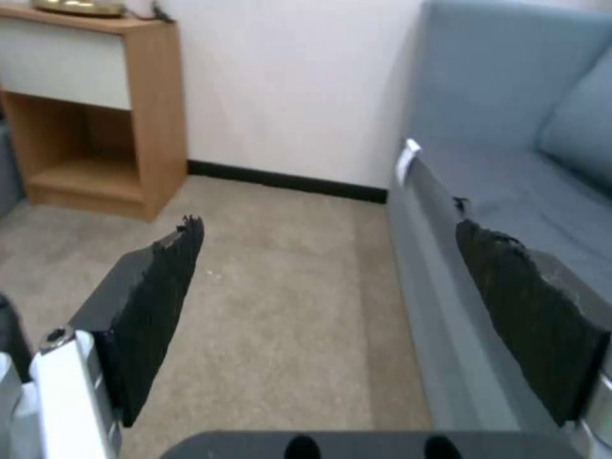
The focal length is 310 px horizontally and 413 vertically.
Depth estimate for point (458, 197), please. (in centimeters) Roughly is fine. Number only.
58
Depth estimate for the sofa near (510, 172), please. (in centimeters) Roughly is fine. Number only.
73
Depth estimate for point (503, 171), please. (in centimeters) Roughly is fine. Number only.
72
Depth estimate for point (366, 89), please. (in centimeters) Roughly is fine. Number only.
112
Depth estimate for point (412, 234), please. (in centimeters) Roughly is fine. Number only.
77
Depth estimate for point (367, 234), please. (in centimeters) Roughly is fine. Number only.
110
